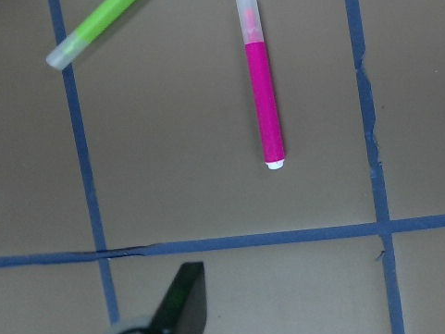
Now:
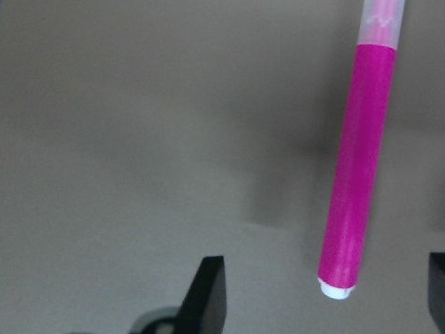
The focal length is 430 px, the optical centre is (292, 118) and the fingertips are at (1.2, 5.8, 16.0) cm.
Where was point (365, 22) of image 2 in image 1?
[243, 33]
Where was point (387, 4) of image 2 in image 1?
[250, 21]
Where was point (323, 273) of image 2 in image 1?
[267, 157]
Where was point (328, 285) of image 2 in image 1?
[271, 162]
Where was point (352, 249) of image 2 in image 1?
[277, 139]
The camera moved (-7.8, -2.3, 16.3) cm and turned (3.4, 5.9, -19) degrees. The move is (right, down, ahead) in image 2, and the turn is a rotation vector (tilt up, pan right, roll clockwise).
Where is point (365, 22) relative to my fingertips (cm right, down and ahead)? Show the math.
Match in image 1: (243, 33)
Lens distortion: small
Without the rotation = (243, 33) rotated by (-3.4, -5.9, 19) degrees = (226, 39)
Parallax in x = 226 - 365 = -139 px
Pixels from centre = 226 - 292 = -66 px
Depth = (focal length * move right - pixels from centre * move ahead) / parallax = (430 * (-7.8) - (-66) * 16.3) / (-139) = (-3354 - (-1075.8)) / (-139) = -2278.2 / (-139) = 16.4 cm
Right of the camera = (x - centre x) * depth / focal length = (365 - 292) * 16.4 / 430 = 2.8 cm
Down from the camera = (y - centre y) * depth / focal length = (22 - 118) * 16.4 / 430 = -3.7 cm
From the fingertips = (right, down, depth) - fingertips = (2.8, -3.7, 16.4) - (1.2, 5.8, 16.0) = (1.6, -9.5, 0.4) cm
Would closing now pinch that exact spot? no
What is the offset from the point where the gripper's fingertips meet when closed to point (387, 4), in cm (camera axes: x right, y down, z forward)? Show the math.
Match in image 1: (250, 21)
Lens distortion: small
Without the rotation = (250, 21) rotated by (-3.4, -5.9, 19) degrees = (236, 30)
Parallax in x = 236 - 387 = -151 px
Pixels from centre = 236 - 292 = -56 px
Depth = (focal length * move right - pixels from centre * move ahead) / parallax = (430 * (-7.8) - (-56) * 16.3) / (-151) = (-3354 - (-912.8)) / (-151) = -2441.2 / (-151) = 16.2 cm
Right of the camera = (x - centre x) * depth / focal length = (387 - 292) * 16.2 / 430 = 3.6 cm
Down from the camera = (y - centre y) * depth / focal length = (4 - 118) * 16.2 / 430 = -4.3 cm
From the fingertips = (right, down, depth) - fingertips = (3.6, -4.3, 16.2) - (1.2, 5.8, 16.0) = (2.4, -10.1, 0.2) cm
Would closing now pinch that exact spot? no
